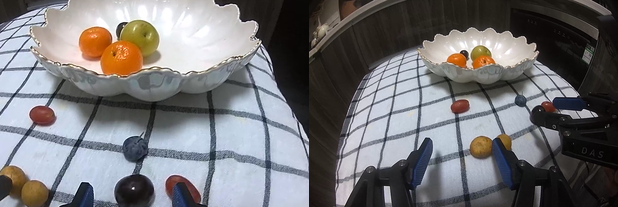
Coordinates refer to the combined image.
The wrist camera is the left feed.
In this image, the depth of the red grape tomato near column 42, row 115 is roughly 18.9 cm.
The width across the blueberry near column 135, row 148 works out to 2.2 cm.
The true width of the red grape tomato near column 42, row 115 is 2.1 cm.
